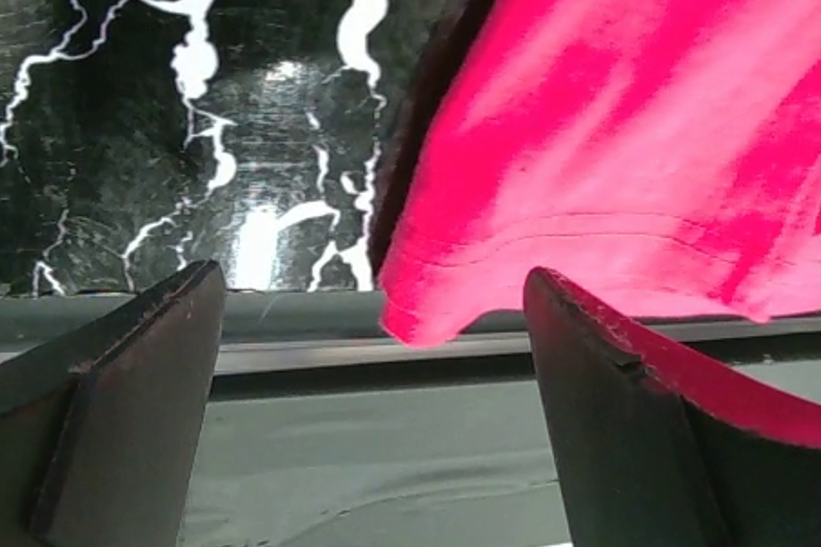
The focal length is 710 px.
Q: In the left-right direction, how far is the fabric at 696,119 from the fingers?
a. left: 79 millimetres b. right: 79 millimetres
A: b
Q: From the tips of the fingers, how far forward along the approach axis is the fabric at 696,119?
a. 97 millimetres b. 44 millimetres
A: b
